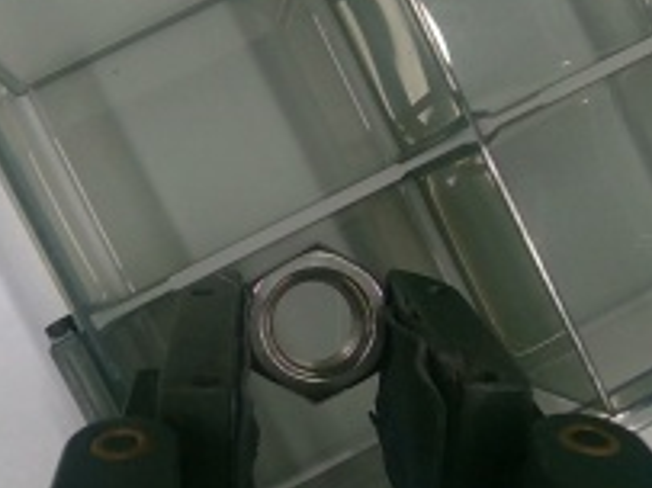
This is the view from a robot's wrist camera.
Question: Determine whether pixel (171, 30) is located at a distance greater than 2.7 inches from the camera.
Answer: Yes

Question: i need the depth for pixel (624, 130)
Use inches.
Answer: 6.0 inches

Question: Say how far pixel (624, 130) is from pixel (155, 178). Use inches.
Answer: 3.8 inches

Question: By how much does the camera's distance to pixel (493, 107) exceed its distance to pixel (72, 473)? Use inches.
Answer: 3.4 inches

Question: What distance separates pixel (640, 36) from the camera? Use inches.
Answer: 6.1 inches

